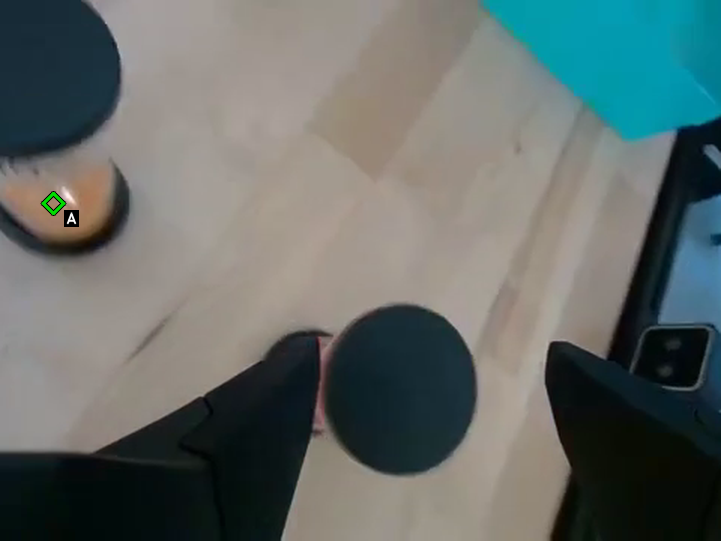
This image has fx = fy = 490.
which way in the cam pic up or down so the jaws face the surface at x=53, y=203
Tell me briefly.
Up.
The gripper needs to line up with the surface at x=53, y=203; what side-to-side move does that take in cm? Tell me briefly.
About 12.4 centimeters to the left, I think.
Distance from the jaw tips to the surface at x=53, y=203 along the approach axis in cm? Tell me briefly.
Looks like 6.7 centimeters.
